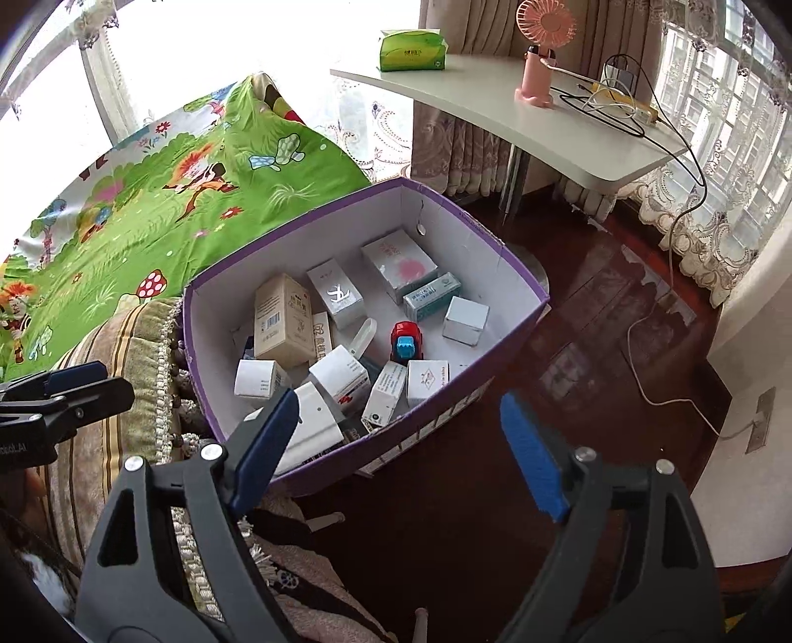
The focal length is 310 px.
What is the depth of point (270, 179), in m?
0.370
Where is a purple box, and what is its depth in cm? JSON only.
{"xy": [475, 229], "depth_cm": 31.3}
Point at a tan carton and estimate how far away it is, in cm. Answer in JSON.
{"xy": [283, 319], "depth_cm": 30.5}
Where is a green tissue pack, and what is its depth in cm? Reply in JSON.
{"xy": [412, 50], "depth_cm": 43.3}
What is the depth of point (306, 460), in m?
0.239
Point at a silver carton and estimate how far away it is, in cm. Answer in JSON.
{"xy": [335, 295], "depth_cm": 35.9}
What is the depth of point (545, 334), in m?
0.958
